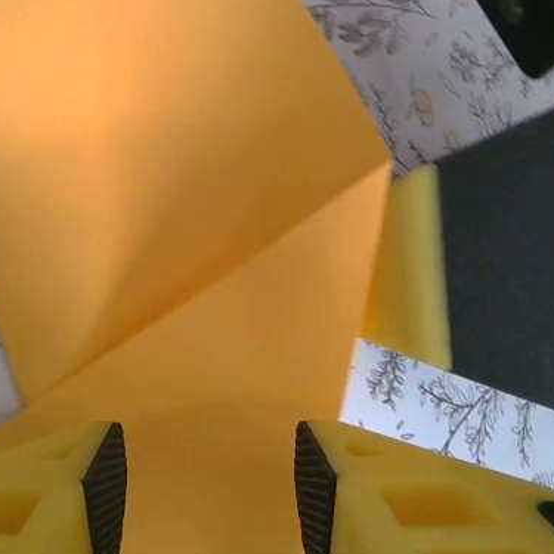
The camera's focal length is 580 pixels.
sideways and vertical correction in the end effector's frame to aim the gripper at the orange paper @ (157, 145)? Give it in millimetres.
Left 12 mm and up 31 mm
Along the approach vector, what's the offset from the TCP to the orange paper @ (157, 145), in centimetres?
6.4 cm
